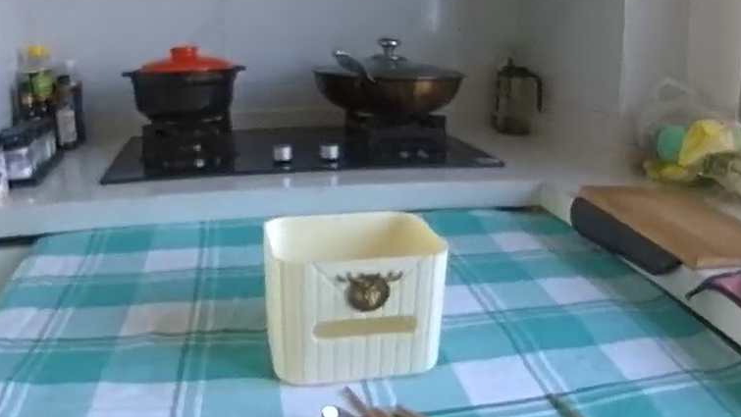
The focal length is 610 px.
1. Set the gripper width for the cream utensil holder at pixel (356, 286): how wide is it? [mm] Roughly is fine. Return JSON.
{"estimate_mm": 160}
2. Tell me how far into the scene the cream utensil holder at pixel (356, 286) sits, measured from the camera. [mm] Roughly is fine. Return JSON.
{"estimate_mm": 527}
